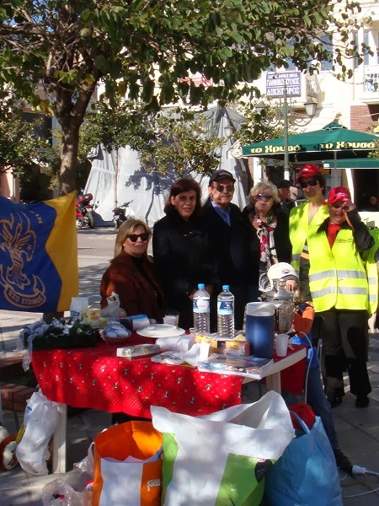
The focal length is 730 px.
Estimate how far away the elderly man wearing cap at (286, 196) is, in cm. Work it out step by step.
Opposite edges: (282, 180), (289, 212)
True size ≈ 36.4 cm
Size in pixels = √((289 − 282)² + (212 − 180)²) = 33 px
Distance from the camera = focal length × true size ÷ size in pixels = 730 × 36.4 ÷ 33 = 805.2 cm
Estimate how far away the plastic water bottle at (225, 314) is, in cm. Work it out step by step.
Opposite edges: (225, 284), (226, 337)
True size ≈ 31.2 cm
Size in pixels = √((226 − 225)² + (337 − 284)²) = 53 px
Distance from the camera = focal length × true size ÷ size in pixels = 730 × 31.2 ÷ 53 = 429.7 cm
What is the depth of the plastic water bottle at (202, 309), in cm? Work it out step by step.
Opposite edges: (201, 283), (201, 334)
True size ≈ 30.9 cm
Size in pixels = 334 − 283 = 51 px
Distance from the camera = focal length × true size ÷ size in pixels = 730 × 30.9 ÷ 51 = 442.3 cm
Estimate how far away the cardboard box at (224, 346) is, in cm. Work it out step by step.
Opposite edges: (195, 342), (248, 344)
True size ≈ 29.0 cm
Size in pixels = √((248 − 195)² + (344 − 342)²) = 53 px
Distance from the camera = focal length × true size ÷ size in pixels = 730 × 29.0 ÷ 53 = 399.4 cm
